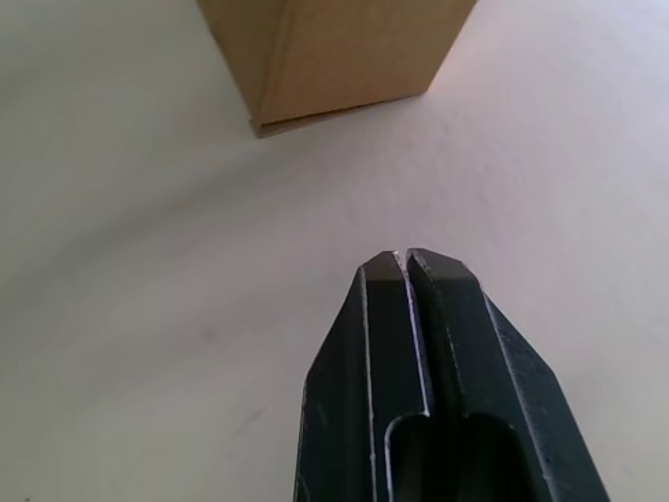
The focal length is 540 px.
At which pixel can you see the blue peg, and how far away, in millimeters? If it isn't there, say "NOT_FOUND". NOT_FOUND
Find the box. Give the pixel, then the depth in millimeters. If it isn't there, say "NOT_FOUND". [355, 13], 142 mm
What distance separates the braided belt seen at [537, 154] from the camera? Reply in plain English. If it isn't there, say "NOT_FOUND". NOT_FOUND
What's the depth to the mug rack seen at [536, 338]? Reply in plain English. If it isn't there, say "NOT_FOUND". NOT_FOUND
